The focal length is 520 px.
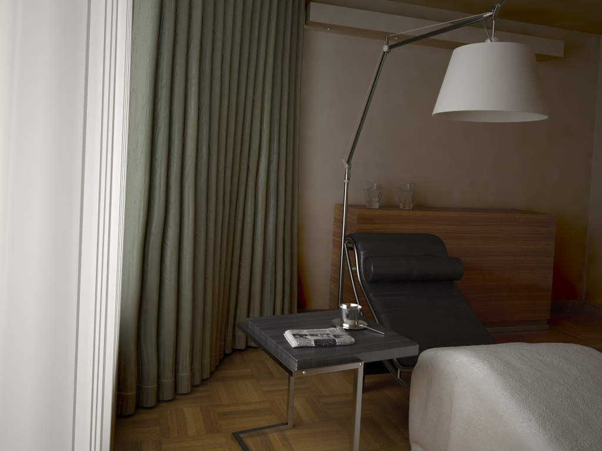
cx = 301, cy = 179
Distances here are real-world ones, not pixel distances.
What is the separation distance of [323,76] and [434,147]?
1.08m

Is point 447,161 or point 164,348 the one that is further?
point 447,161

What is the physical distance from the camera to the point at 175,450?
2.09 meters

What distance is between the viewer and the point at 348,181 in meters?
3.18

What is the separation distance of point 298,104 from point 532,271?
219 cm

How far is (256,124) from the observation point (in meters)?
3.15

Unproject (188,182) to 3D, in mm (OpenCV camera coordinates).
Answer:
(-550, 17, 2535)

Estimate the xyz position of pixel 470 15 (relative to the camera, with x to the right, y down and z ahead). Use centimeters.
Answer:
(138, -133, 421)

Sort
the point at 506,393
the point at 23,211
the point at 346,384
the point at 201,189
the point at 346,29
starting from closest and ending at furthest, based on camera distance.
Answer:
the point at 23,211 < the point at 506,393 < the point at 201,189 < the point at 346,384 < the point at 346,29

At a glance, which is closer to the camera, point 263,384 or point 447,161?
point 263,384

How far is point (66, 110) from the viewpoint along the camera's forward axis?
1.10 feet

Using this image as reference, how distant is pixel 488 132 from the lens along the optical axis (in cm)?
431

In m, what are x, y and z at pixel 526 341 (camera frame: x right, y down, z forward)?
(1.61, 1.16, 3.71)

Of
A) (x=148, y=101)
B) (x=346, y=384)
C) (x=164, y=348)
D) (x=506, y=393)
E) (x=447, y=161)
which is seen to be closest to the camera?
(x=506, y=393)

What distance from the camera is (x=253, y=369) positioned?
9.66 ft

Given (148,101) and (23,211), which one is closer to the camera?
(23,211)

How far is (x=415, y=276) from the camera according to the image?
2.78 metres

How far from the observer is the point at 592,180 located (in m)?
4.65

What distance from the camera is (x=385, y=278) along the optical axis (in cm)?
274

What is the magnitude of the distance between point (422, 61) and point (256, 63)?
1.58 m

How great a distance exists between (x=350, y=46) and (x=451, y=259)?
1.83 metres

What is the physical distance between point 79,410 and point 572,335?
422 centimetres

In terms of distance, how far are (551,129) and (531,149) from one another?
28 cm
